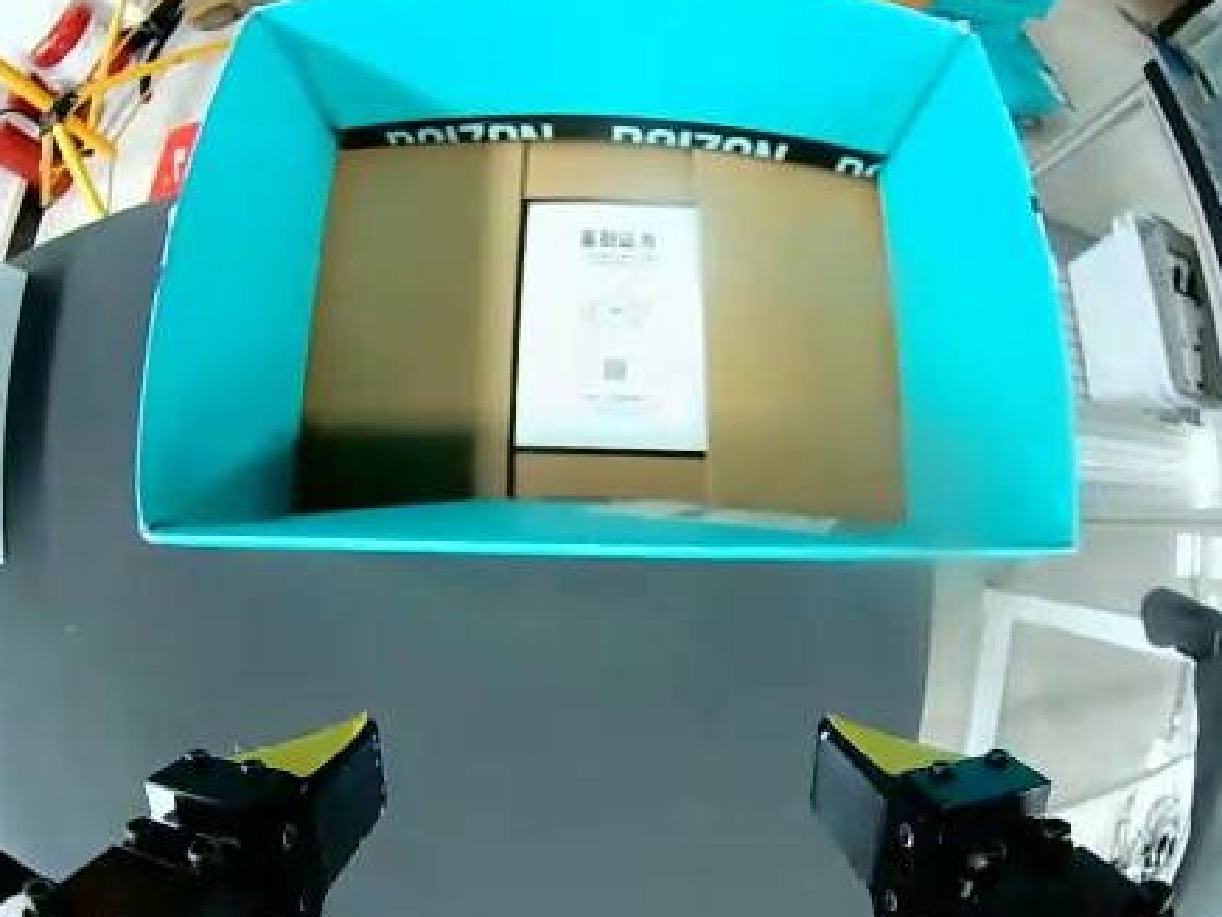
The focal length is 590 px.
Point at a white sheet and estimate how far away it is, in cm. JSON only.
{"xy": [606, 323], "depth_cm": 34.7}
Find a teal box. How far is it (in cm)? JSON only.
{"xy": [601, 54], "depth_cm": 25.6}
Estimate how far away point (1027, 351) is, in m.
0.22
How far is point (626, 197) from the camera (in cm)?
34.3
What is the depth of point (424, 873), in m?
0.35
